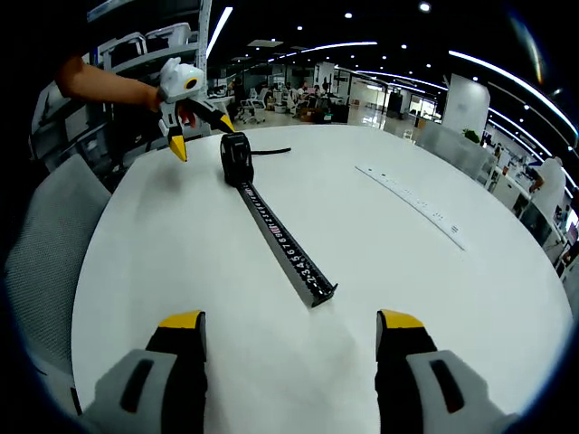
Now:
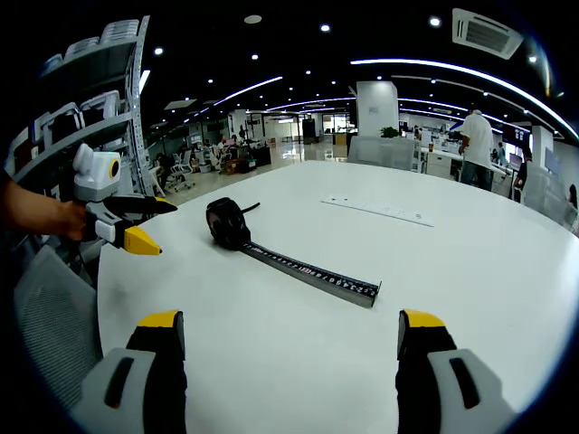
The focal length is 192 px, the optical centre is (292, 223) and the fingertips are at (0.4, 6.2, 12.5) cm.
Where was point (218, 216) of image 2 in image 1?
[225, 148]
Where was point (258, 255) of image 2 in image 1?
[246, 197]
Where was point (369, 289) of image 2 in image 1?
[320, 284]
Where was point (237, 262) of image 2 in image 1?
[226, 198]
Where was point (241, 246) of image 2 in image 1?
[238, 183]
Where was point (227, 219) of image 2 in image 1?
[231, 153]
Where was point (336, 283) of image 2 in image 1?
[293, 258]
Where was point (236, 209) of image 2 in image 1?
[243, 146]
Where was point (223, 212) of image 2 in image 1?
[230, 145]
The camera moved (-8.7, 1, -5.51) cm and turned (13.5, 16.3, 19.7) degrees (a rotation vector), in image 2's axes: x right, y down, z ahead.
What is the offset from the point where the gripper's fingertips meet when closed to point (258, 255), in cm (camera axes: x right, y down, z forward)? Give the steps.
In image 1: (246, 197)
Lens distortion: small
With the camera's turn undone = (246, 197) rotated by (-13.5, -16.3, -19.7) degrees = (184, 271)
Shift in x = 184 - 258 = -74 px
Pixels from centre = 184 - 292 = -108 px
Depth = (focal length * move right - pixels from centre * move ahead) / shift = (192 * (-8.7) - (-108) * (-5.51)) / (-74) = (-1670.4 - 595.08) / (-74) = -2265.48 / (-74) = 30.6 cm
Right of the camera ~ -5.6 cm
Down from the camera ~ 5.3 cm
From the fingertips = (right, down, depth) - fingertips = (-5.6, 5.3, 30.6) - (0.4, 6.2, 12.5) = (-6.0, -0.9, 18.1) cm
Between the fingers? no
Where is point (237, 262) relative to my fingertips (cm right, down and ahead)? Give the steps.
In image 1: (226, 198)
Lens distortion: small
With the camera's turn undone = (226, 198) rotated by (-13.5, -16.3, -19.7) degrees = (159, 281)
Shift in x = 159 - 237 = -78 px
Pixels from centre = 159 - 292 = -133 px
Depth = (focal length * move right - pixels from centre * move ahead) / shift = (192 * (-8.7) - (-133) * (-5.51)) / (-78) = (-1670.4 - 732.83) / (-78) = -2403.23 / (-78) = 30.8 cm
Right of the camera ~ -9.3 cm
Down from the camera ~ 6.6 cm
From the fingertips = (right, down, depth) - fingertips = (-9.3, 6.6, 30.8) - (0.4, 6.2, 12.5) = (-9.7, 0.4, 18.3) cm
Between the fingers? no
